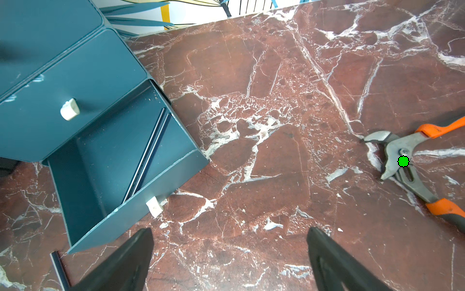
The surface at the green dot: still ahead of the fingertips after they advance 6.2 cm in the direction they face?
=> yep
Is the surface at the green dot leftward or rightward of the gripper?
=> right
